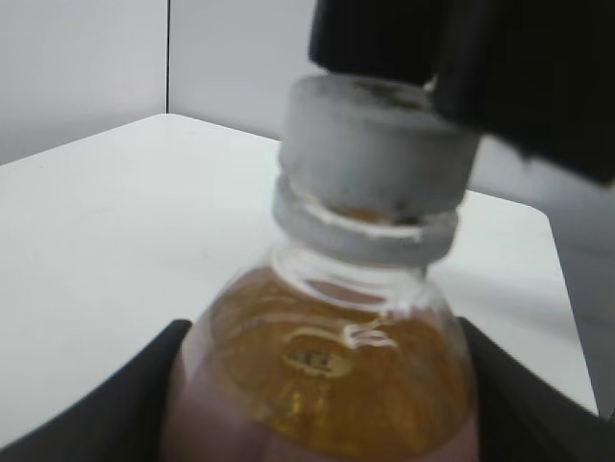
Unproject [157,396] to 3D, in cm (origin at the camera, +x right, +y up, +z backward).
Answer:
(-2.9, -3.5, -9.2)

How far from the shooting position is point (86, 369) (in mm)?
281

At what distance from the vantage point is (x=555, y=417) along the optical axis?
76 mm

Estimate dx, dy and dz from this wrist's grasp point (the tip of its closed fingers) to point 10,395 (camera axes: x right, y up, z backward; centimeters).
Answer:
(-16.4, -6.2, -13.8)

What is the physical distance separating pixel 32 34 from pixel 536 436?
24.88 inches

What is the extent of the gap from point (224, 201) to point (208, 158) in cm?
11.8

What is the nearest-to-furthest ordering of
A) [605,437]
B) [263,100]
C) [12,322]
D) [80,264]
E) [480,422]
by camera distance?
[605,437] → [480,422] → [12,322] → [80,264] → [263,100]

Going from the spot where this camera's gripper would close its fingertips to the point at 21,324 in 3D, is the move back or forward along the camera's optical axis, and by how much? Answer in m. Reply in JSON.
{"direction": "forward", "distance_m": 0.184}

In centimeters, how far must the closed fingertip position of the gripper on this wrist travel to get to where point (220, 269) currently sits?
27.8

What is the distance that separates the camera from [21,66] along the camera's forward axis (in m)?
0.55

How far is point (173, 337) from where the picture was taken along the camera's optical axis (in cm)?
10.6

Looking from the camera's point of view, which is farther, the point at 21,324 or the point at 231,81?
the point at 231,81

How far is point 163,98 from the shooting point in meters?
0.72

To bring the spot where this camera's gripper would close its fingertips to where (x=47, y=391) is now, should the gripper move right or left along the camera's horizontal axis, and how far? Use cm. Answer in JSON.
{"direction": "left", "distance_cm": 14.6}

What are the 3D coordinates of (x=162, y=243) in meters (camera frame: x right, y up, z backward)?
(-0.124, -0.025, -0.408)

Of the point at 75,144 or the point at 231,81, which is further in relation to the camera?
the point at 231,81

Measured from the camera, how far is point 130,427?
0.261 ft

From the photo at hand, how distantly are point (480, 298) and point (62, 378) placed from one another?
1.044ft

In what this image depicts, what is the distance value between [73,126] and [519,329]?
1.902 ft

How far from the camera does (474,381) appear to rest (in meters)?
0.10

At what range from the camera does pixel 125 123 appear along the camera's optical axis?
2.278 ft

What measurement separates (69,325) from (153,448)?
253mm

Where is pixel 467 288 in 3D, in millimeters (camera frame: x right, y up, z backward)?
(141, -64, -418)

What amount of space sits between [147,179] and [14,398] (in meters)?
0.29

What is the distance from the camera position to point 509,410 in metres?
0.08

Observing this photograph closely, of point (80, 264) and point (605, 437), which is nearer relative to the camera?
point (605, 437)

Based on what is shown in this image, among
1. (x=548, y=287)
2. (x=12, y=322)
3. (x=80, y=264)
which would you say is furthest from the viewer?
(x=548, y=287)
